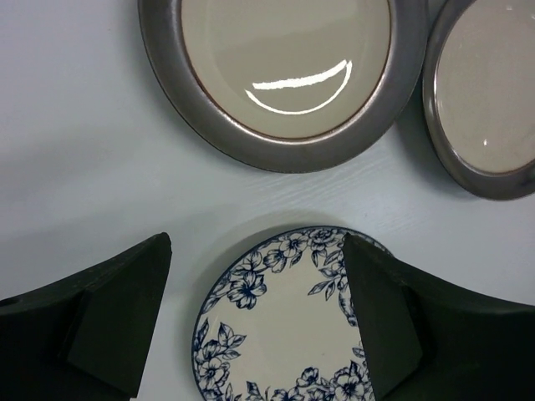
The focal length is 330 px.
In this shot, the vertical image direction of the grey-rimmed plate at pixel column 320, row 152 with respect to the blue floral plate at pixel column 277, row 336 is up.
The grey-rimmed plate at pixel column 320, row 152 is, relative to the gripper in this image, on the right.
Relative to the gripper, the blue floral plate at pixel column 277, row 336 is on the right.
